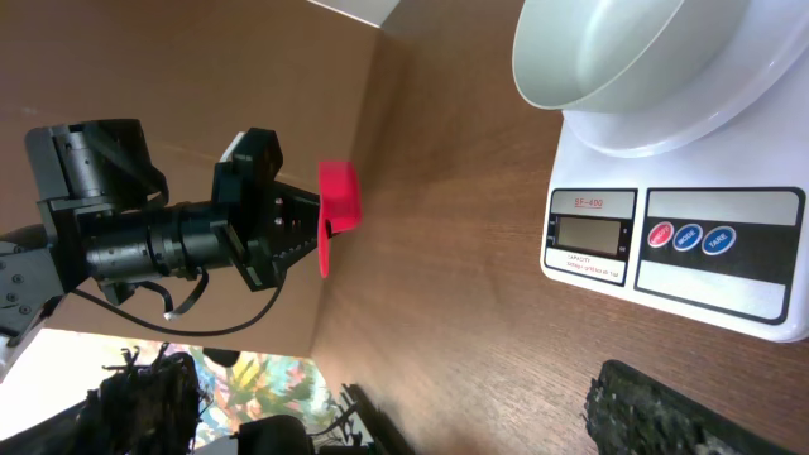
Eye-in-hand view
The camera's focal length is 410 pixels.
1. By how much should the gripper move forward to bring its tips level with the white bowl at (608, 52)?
Approximately 191 millimeters.
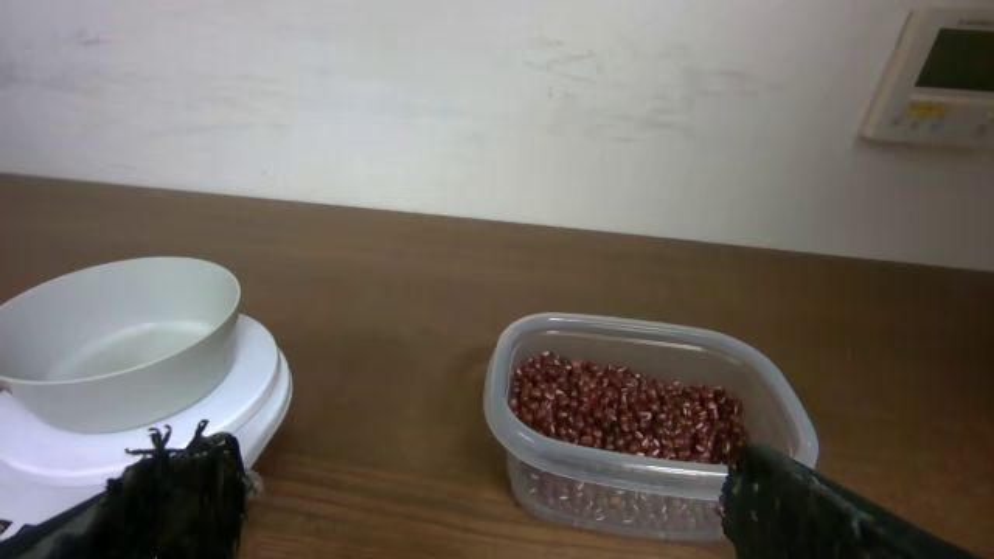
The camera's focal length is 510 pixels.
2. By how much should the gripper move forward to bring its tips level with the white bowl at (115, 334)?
Approximately 198 millimeters.
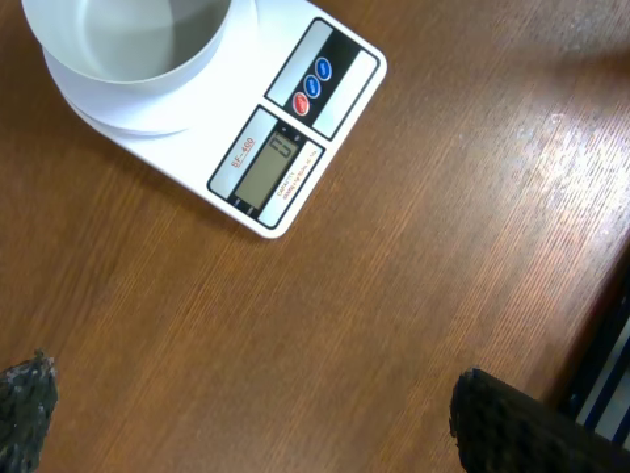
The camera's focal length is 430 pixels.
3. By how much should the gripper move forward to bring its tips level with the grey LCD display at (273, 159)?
Approximately 214 millimeters.
